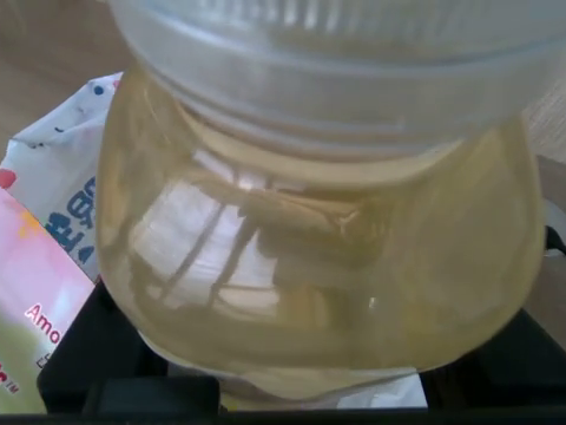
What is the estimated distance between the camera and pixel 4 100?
37.9 centimetres

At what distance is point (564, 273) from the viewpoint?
320 millimetres

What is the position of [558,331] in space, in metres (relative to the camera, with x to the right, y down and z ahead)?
(0.190, 0.083, 0.287)

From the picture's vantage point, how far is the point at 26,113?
36.9 centimetres

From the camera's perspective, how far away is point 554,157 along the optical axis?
0.33 meters

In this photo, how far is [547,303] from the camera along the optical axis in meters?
0.30

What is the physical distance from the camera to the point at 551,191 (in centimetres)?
34.6

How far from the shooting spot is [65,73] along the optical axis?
1.368 ft

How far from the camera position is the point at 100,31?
0.47 meters

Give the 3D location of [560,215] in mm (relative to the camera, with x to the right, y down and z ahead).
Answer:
(235, 3, 351)

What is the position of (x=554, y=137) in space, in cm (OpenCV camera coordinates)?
(20.7, -5.7, 31.5)

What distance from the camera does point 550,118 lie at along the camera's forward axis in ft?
1.01
